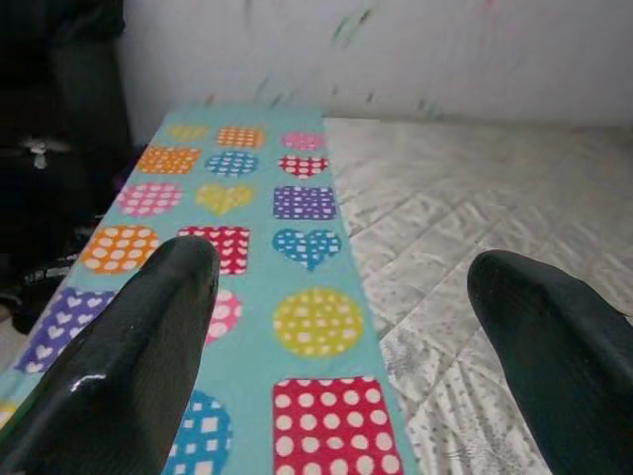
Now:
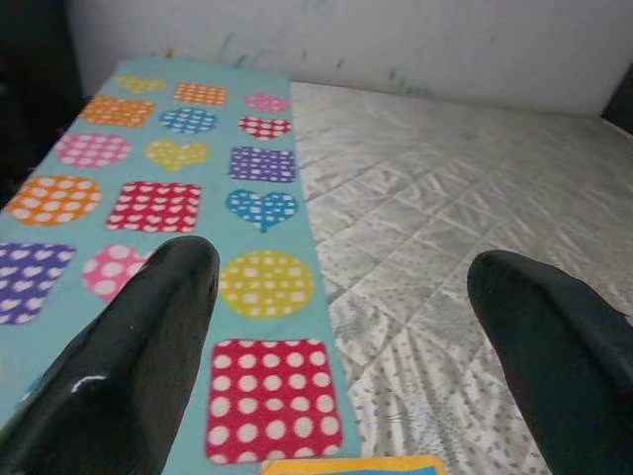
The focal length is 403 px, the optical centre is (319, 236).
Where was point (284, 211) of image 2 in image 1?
[328, 248]
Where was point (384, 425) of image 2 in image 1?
[443, 462]
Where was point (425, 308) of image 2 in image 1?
[474, 341]
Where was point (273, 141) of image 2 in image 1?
[312, 178]
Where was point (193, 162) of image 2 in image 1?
[239, 205]
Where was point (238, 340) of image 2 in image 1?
[296, 380]
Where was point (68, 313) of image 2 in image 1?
hidden
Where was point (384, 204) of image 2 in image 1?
[424, 236]
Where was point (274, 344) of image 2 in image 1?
[330, 382]
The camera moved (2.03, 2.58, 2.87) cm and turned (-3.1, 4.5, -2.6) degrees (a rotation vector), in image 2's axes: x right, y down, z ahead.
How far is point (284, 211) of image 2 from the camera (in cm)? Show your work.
In image 1: (328, 248)
Lens distortion: small
Without the rotation = (328, 248) rotated by (3.1, -4.5, 2.6) degrees = (296, 226)
Disparity in y = 226 - 211 = 15 px
Pixels from centre = 226 - 236 = -10 px
Depth = (focal length * move down - pixels from centre * move ahead) / disparity = (403 * 2.58 - (-10) * 2.87) / 15 = (1039.74 - (-28.7)) / 15 = 1068.44 / 15 = 71.2 cm
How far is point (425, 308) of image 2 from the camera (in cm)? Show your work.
In image 1: (474, 341)
Lens distortion: small
Without the rotation = (474, 341) rotated by (3.1, -4.5, 2.6) degrees = (433, 322)
Disparity in y = 322 - 308 = 14 px
Pixels from centre = 322 - 236 = 86 px
Depth = (focal length * move down - pixels from centre * move ahead) / disparity = (403 * 2.58 - 86 * 2.87) / 14 = (1039.74 - 246.82) / 14 = 792.92 / 14 = 56.6 cm
